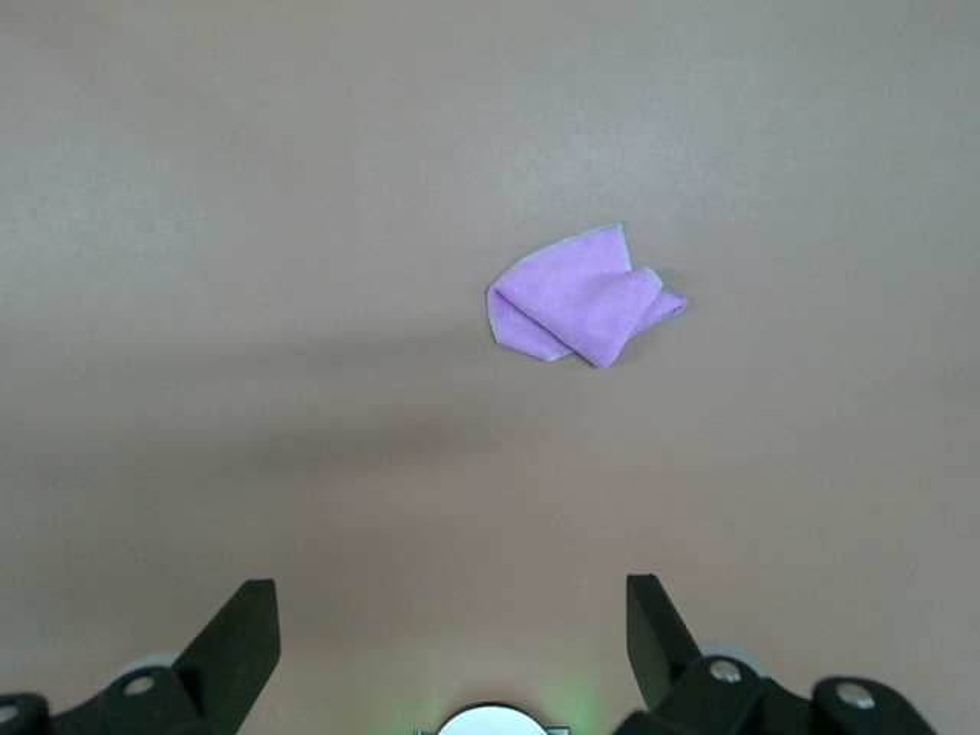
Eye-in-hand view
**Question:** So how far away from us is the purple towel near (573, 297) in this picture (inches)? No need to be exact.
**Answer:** Depth: 23 inches.

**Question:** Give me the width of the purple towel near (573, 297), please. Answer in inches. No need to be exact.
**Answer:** Just about 6 inches.

